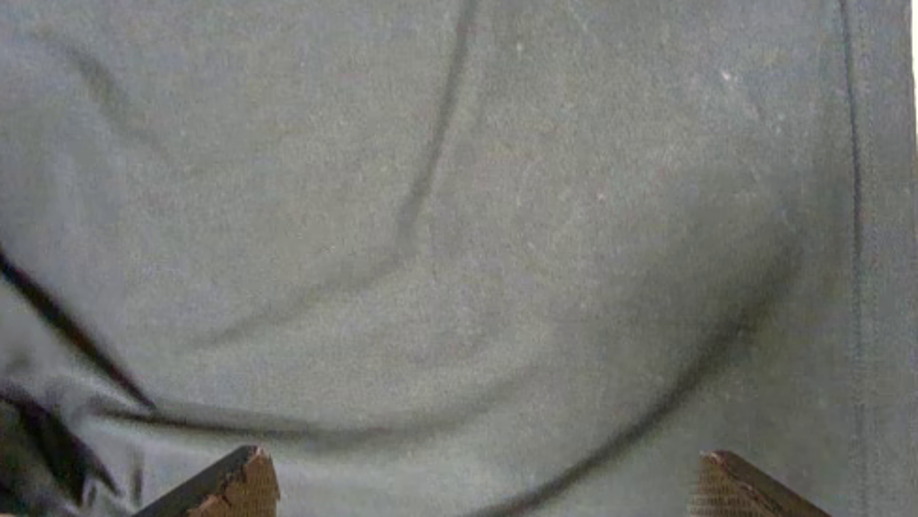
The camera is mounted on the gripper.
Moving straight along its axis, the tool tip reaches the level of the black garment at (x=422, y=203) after 17.9 centimeters.
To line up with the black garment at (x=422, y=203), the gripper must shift left.
